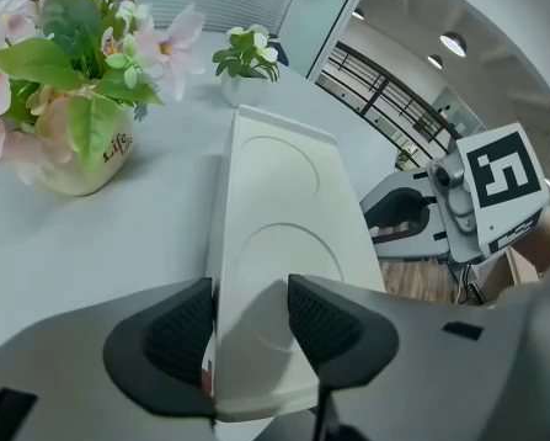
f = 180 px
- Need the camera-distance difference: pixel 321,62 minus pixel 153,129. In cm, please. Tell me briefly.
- 139.6cm behind.
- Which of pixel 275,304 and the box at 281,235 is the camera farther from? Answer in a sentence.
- That's the box at 281,235.
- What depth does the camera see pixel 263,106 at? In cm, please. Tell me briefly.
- Somewhere near 35.4cm.
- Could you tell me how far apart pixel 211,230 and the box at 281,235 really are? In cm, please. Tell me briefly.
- Roughly 8.6cm in a straight line.
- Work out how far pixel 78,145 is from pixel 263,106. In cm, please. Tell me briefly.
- Roughly 37.3cm in a straight line.
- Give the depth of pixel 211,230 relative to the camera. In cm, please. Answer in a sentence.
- The depth is 18.0cm.
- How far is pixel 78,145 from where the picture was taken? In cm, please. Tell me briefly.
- 5.7cm, roughly.
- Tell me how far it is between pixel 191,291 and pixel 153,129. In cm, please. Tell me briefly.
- Close to 24.3cm.
